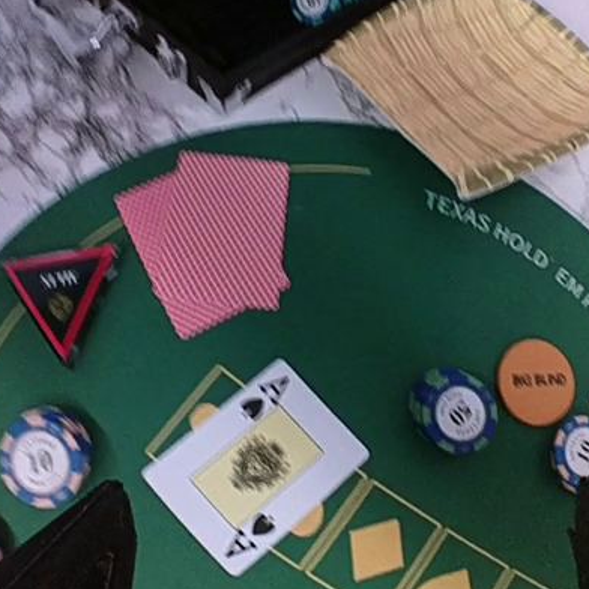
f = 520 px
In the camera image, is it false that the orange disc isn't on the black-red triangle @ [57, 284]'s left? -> no
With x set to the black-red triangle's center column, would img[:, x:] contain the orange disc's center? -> yes
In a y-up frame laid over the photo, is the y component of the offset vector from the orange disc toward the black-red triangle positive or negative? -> positive
